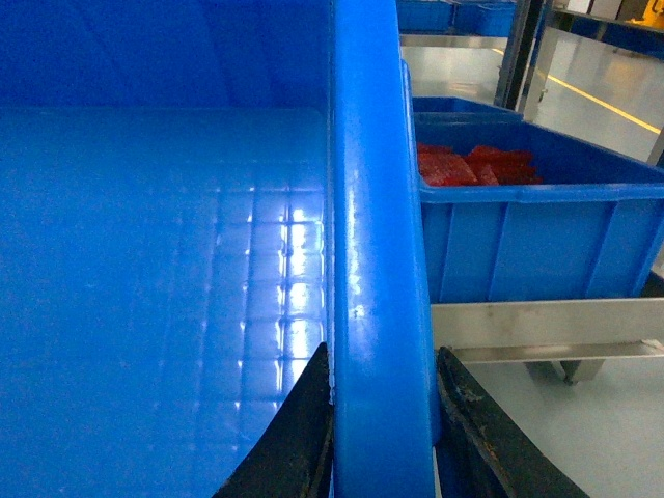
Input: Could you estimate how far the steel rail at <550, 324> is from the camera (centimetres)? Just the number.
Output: 55.2
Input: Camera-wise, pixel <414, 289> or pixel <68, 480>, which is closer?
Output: pixel <414, 289>
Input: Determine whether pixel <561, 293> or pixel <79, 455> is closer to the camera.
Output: pixel <79, 455>
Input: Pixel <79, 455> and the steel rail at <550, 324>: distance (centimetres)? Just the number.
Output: 53.9
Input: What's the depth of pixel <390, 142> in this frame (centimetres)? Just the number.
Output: 8.9
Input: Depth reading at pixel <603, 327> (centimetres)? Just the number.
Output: 55.3
